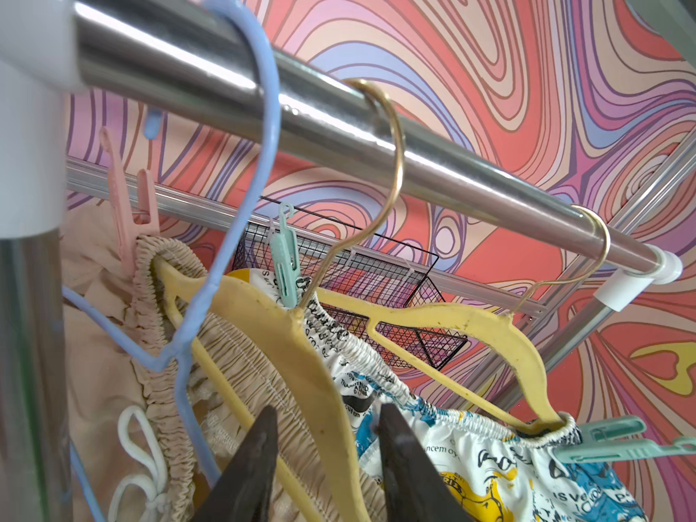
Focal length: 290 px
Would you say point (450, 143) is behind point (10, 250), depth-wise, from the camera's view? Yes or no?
yes
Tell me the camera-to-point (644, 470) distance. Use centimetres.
58.8
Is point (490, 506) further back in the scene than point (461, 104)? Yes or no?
no
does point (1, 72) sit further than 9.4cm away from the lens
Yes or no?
no
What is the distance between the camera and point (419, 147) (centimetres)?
9.2
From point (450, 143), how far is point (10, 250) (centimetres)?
12.5
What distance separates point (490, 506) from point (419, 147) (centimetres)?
25.3
